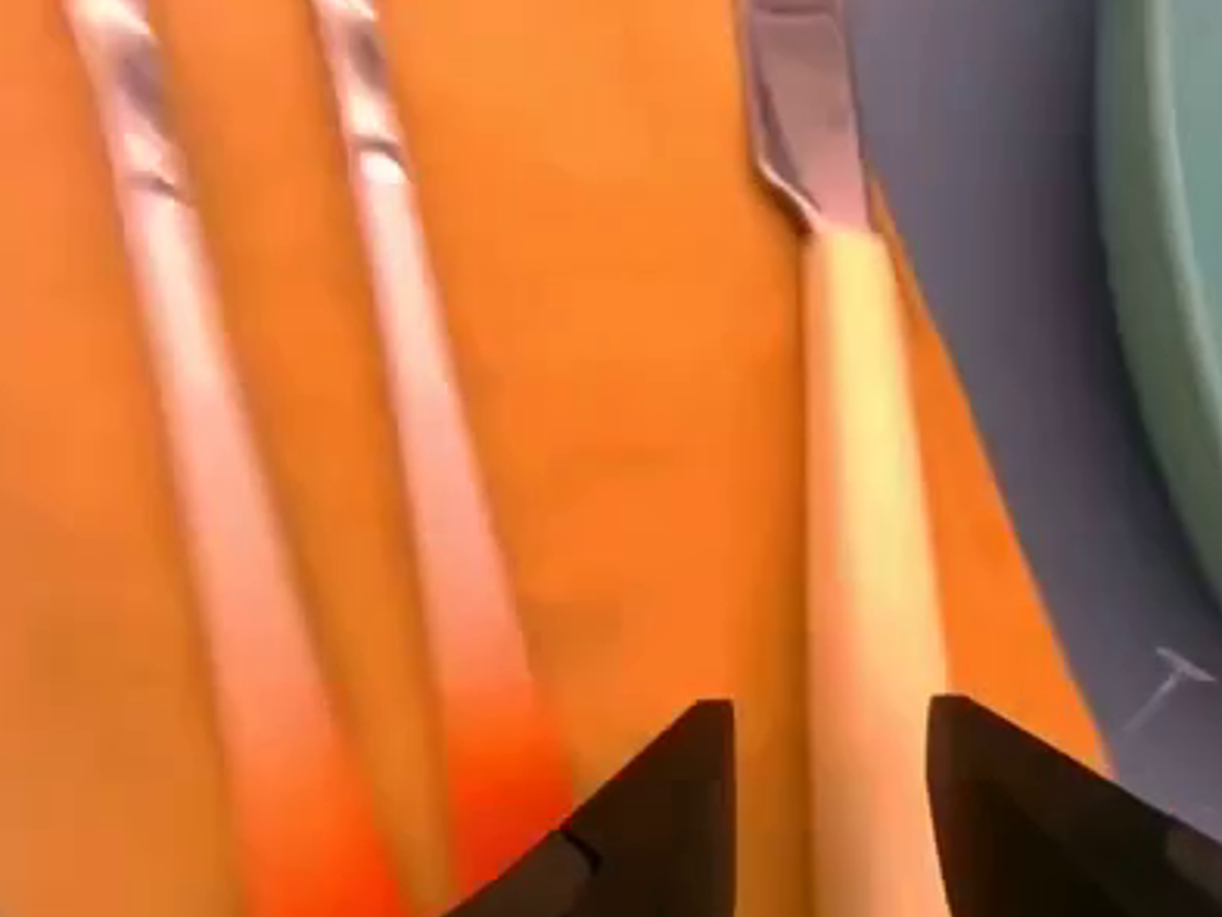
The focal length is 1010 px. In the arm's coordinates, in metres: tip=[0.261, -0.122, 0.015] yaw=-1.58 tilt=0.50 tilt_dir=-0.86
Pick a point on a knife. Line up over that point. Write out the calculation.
Knife: at (853, 545)
Spot straight below the gripper: (776, 711)
Offset right in the picture ≈ 0.009 m
Offset up in the picture ≈ 0.020 m
Picture right, in the arm's axes = (cos(yaw), sin(yaw)) = (cos(-1.58), sin(-1.58)) = (-0.009, -1.000)
Picture up, in the arm's axes = (-sin(yaw), cos(yaw)) = (1.000, -0.009)
Move = offset right · picture right + offset up · picture up = 0.009 · (-0.009, -1.000) + 0.020 · (1.000, -0.009) = (0.020, -0.009) m
New position = tip + move = (0.261, -0.122) + (0.020, -0.009) = (0.281, -0.131) m
Length of the move = √(0.020² + (-0.009)²) = 0.022 m
Lined up already (within 0.02 m)? 0.022 ≥ 0.02, so no
